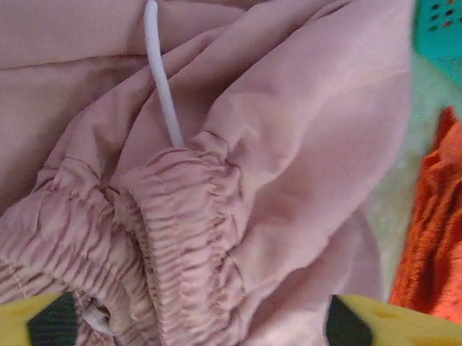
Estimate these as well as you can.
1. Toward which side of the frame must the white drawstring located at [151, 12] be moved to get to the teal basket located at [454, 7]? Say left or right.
right
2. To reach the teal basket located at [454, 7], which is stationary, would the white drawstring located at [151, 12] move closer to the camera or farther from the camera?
farther
